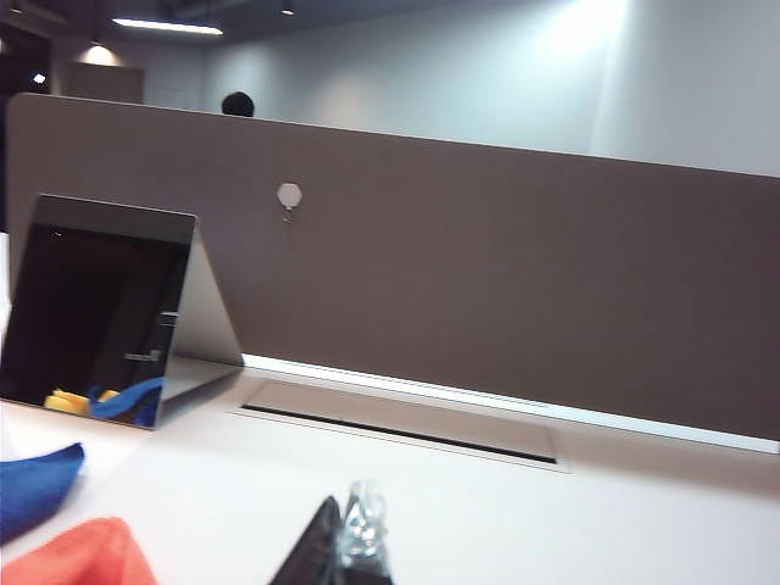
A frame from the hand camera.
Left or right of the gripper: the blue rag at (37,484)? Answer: left
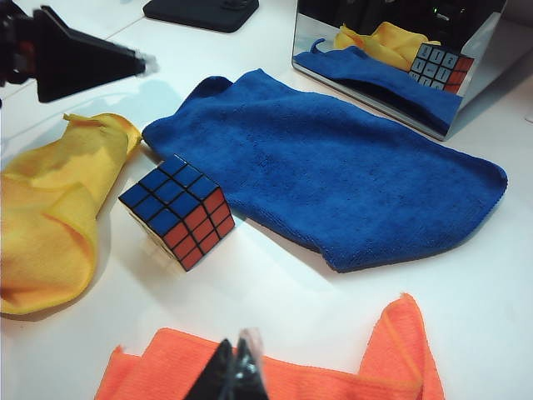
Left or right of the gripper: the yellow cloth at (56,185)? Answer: left
